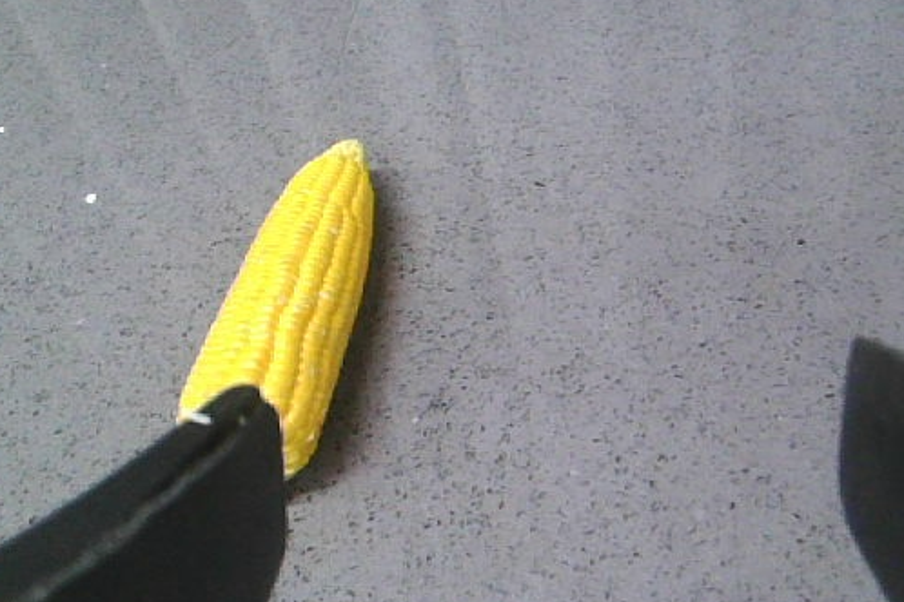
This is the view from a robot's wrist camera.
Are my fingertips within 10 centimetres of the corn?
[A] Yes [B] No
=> [B] No
